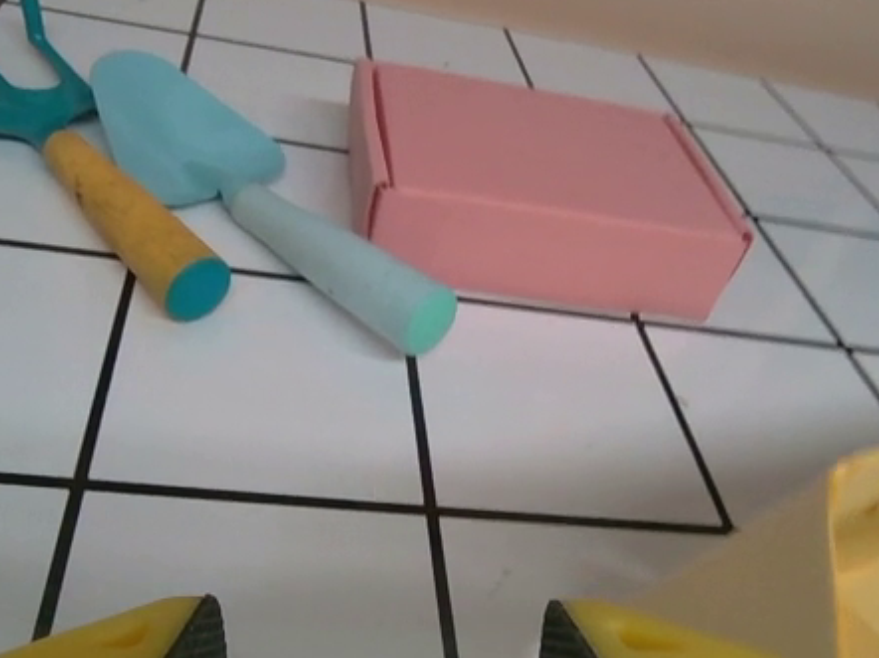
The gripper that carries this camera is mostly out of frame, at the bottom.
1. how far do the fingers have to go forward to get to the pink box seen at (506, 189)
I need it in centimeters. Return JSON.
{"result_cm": 22.1}
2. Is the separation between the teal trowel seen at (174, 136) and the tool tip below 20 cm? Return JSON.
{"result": false}
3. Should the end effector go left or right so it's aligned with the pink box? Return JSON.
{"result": "right"}
